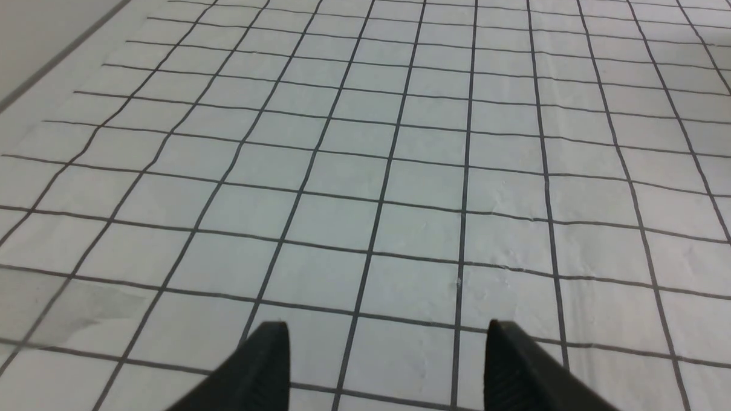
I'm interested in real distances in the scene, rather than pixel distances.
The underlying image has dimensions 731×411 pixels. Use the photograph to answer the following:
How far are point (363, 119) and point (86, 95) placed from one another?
0.206 metres

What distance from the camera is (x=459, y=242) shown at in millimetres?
302

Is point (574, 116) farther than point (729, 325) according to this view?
Yes

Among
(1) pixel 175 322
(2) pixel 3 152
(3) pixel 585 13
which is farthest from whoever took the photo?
(3) pixel 585 13

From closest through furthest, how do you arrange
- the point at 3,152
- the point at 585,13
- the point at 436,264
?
the point at 436,264 → the point at 3,152 → the point at 585,13

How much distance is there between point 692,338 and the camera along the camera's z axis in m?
0.257

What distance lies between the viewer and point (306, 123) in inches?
15.20

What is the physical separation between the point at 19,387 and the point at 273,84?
0.266 metres

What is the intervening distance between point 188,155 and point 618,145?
28.6cm

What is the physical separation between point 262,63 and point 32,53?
19.1cm

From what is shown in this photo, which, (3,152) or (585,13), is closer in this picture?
(3,152)

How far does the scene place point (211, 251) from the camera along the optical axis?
294 mm

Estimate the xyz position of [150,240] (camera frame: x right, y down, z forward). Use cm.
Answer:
(-11.8, 1.9, 30.0)

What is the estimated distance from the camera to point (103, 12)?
519 millimetres

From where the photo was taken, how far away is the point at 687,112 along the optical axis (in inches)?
15.74

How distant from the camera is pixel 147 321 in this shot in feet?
0.854

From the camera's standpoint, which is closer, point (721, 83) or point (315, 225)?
point (315, 225)

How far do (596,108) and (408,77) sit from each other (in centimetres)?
14.2

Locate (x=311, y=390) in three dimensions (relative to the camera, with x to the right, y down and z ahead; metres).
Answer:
(-0.023, 0.080, 0.234)

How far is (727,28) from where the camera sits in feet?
1.652

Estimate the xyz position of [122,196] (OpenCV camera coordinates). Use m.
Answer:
(-0.144, -0.006, 0.327)

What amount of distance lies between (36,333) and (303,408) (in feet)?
0.433

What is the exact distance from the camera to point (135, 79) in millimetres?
427
